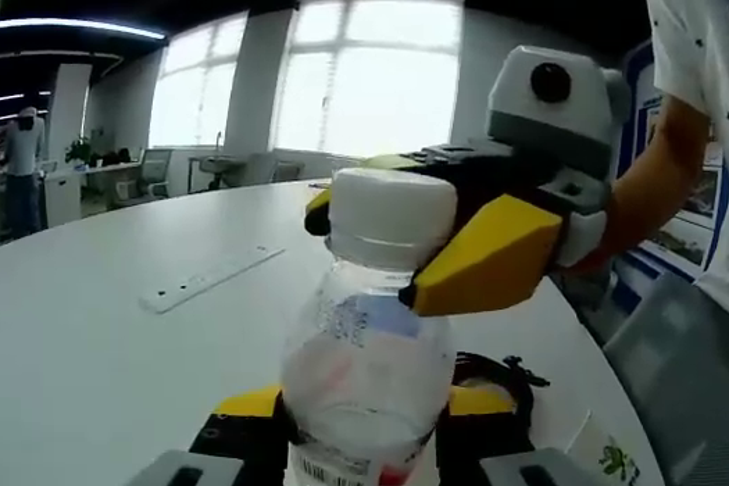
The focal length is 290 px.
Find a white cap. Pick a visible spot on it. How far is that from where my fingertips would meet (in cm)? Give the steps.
Where the fingertips would meet: pixel (356, 373), depth ≈ 12.4 cm
White cap: pixel (392, 218), depth ≈ 6.2 cm
Forward = object depth - fingertip depth = 6.2 - 12.4 = -6.2 cm
Right of the fingertips ≈ 0.9 cm
Down from the fingertips ≈ -5.9 cm
Distance = √(forward² + right² + down²) = √((-6.2)² + 0.9² + (-5.9)²) = 8.6 cm
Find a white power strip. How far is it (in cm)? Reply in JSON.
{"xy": [174, 295], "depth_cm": 32.3}
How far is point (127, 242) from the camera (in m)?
0.449
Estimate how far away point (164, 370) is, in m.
0.206
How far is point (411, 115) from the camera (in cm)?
234.0
